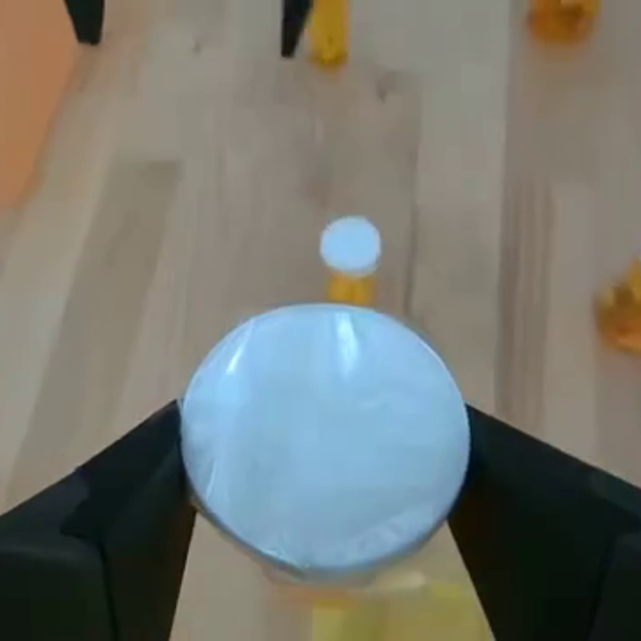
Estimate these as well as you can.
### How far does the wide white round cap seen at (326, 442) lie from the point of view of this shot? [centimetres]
About 8.6 centimetres.

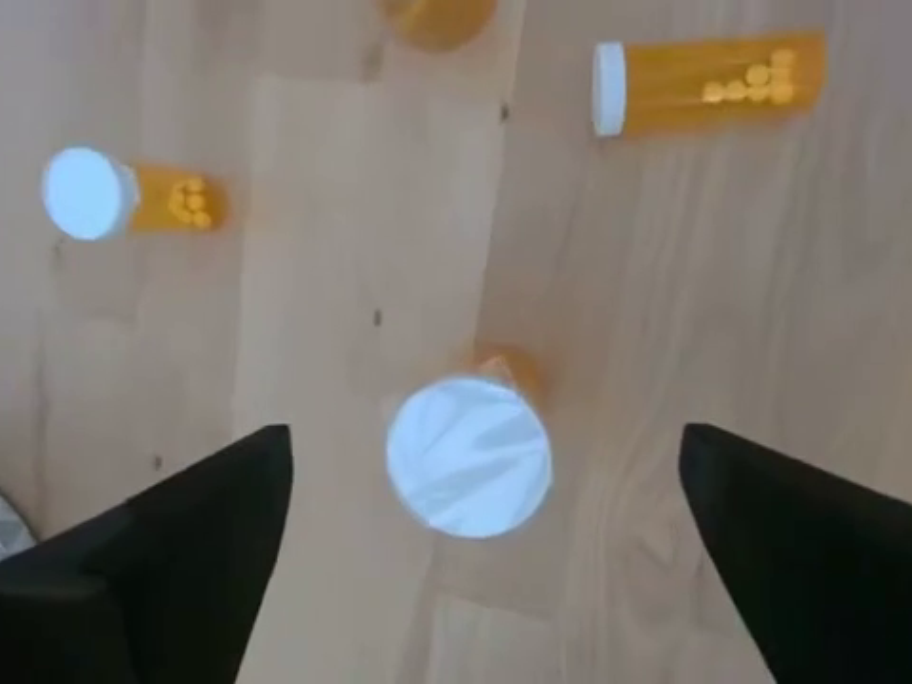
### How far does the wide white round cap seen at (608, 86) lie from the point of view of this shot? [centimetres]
About 17.8 centimetres.

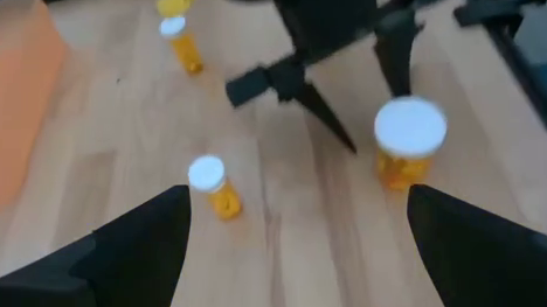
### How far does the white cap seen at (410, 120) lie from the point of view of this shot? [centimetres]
About 24.9 centimetres.

